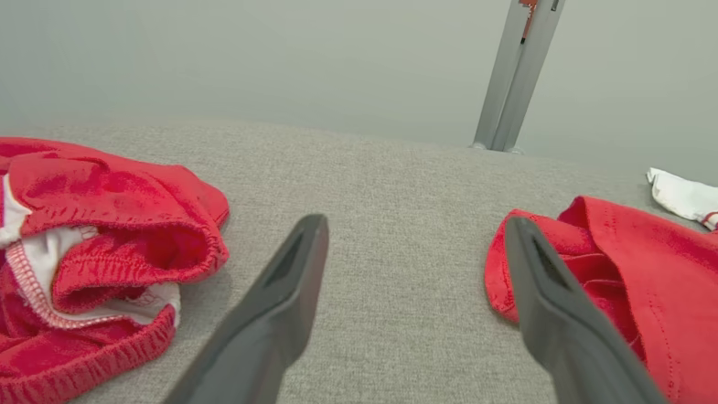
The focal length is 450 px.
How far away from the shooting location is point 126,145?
36.1 cm

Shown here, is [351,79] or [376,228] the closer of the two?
[376,228]

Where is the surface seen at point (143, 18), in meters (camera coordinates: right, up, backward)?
(-0.302, 0.259, -0.655)

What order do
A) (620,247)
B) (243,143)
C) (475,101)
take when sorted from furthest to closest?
(475,101) > (243,143) > (620,247)

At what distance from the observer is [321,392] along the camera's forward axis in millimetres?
196

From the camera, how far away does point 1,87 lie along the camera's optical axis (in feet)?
2.36

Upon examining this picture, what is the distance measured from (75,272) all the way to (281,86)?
556 millimetres

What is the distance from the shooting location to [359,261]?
26.4 centimetres

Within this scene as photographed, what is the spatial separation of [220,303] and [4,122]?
0.74 meters

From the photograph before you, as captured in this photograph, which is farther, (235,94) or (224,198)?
(235,94)

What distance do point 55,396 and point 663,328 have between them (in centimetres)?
26.4

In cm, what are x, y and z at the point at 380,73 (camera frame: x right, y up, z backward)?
(3.5, 19.7, -68.4)

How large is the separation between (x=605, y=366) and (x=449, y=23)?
65.0 centimetres

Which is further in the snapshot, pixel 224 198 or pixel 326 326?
pixel 224 198

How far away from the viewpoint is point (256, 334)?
76 mm

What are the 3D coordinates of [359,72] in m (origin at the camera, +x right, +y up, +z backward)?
(0.003, 0.197, -0.684)

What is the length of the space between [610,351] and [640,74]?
761 mm

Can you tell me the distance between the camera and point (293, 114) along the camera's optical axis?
72.7cm

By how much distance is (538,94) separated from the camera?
0.69 meters

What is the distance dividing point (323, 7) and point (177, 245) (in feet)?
1.70

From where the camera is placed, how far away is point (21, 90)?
721 mm

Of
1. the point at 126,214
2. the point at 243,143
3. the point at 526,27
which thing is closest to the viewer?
the point at 126,214

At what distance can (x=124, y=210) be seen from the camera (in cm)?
22.7
